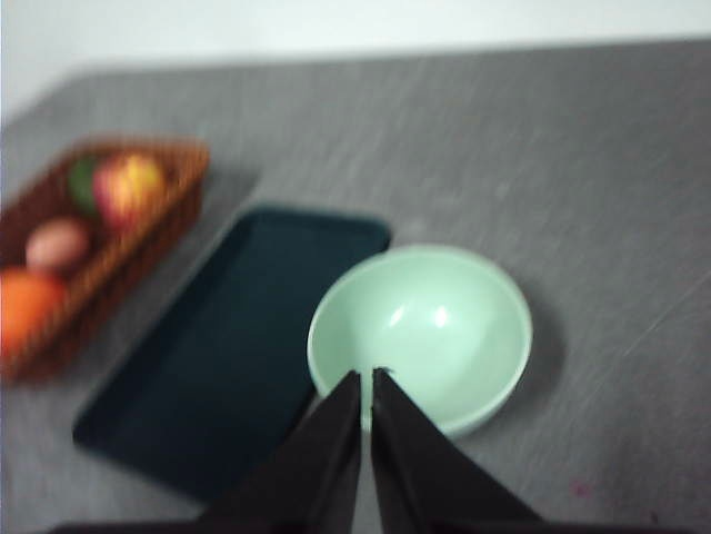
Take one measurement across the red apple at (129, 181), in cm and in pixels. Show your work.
Real span ~ 7.9 cm
Opposite edges: (100, 211), (152, 159)
Span in the image = sqrt((152 - 100)**2 + (211 - 159)**2) = 74 px
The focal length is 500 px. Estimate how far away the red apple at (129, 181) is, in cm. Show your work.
Distance = focal length * real span / span in the image = 500 * 7.9 / 74 = 53.4 cm
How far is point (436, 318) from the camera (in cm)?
38.7
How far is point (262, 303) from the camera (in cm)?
43.1
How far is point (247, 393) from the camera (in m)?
0.372
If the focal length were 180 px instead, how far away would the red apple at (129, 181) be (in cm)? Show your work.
Distance = focal length * real span / span in the image = 180 * 7.9 / 74 = 19.2 cm
